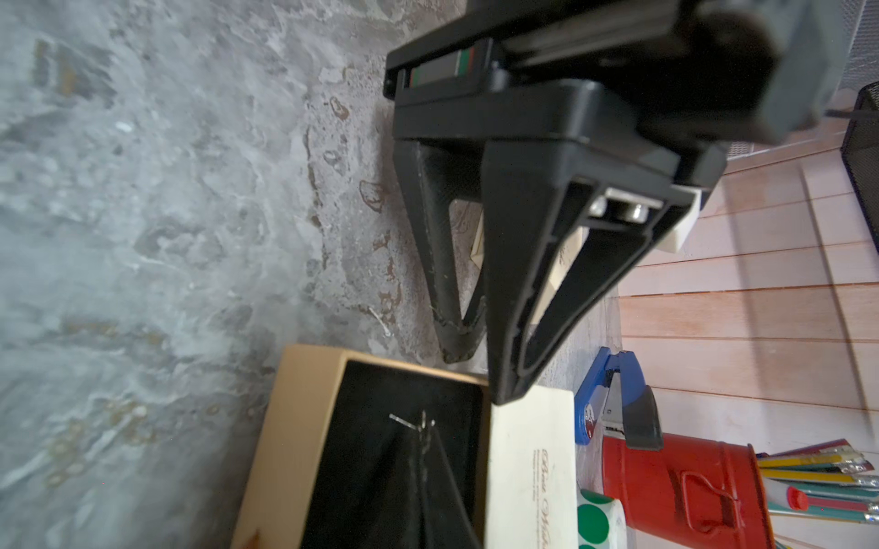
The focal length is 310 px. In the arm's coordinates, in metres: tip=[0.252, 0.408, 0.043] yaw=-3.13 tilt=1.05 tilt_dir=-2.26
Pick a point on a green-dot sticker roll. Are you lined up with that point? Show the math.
Green-dot sticker roll: pixel (599, 509)
Spot straight below the gripper: (367, 431)
Offset right in the picture ≈ 0.224 m
Offset up in the picture ≈ -0.081 m
Picture right, in the arm's axes = (cos(yaw), sin(yaw)) = (cos(-3.13), sin(-3.13)) = (-1.000, -0.012)
Picture up, in the arm's axes = (-sin(yaw), cos(yaw)) = (0.012, -1.000)
Move = offset right × picture right + offset up × picture up = 0.224 × (-1.000, -0.012) + (-0.081) × (0.012, -1.000) = (-0.225, 0.078) m
New position = tip + move = (0.252, 0.408) + (-0.225, 0.078) = (0.027, 0.486) m
Distance to move = √((-0.225)² + 0.078²) = 0.238 m
Lined up (within 0.02 m)? 0.238 ≥ 0.02, so no
